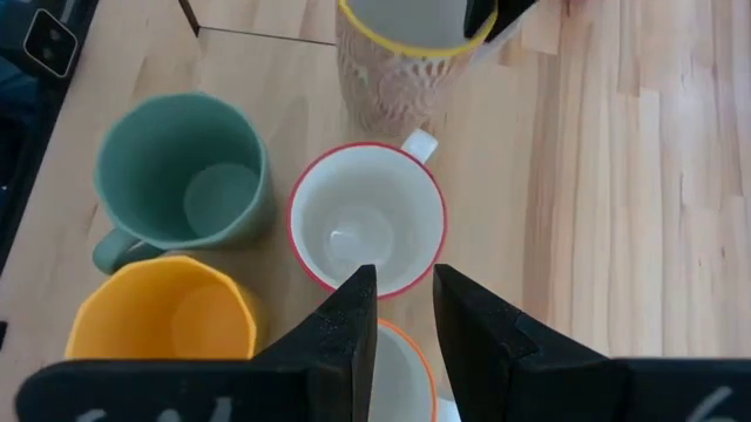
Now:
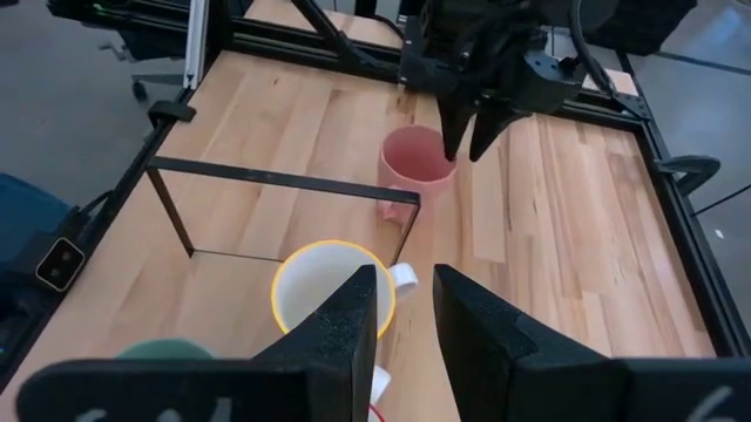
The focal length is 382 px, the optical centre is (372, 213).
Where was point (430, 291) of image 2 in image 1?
[469, 83]
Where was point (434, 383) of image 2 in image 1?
[470, 177]
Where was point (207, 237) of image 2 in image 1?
[212, 20]
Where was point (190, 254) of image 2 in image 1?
[196, 32]
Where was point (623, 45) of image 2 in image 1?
out of view
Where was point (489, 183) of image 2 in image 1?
out of view
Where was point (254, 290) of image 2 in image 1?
[274, 72]
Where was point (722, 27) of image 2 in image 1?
out of view
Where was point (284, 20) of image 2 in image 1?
out of view
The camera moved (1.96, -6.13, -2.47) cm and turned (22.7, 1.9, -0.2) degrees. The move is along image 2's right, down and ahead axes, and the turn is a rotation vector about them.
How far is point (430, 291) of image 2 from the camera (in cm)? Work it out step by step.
Same point in image 1: (469, 83)
Lens distortion: small
Corrected for the turn = (469, 83) rotated by (-22.7, -1.9, 0.2) degrees = (451, 240)
Disparity in y = 240 − 291 = -51 px
Pixels from centre = 240 − 213 = 27 px
Depth = (focal length × move down − pixels from centre × move ahead) ÷ disparity = (382 × (-6.13) − 27 × (-2.47)) ÷ (-51) = (-2341.66 − (-66.69)) ÷ (-51) = -2274.97 ÷ (-51) = 44.6 cm
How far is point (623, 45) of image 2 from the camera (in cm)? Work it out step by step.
Same point in image 1: out of view, so can't triangulate
Depth by eye ≈ 255.4 cm
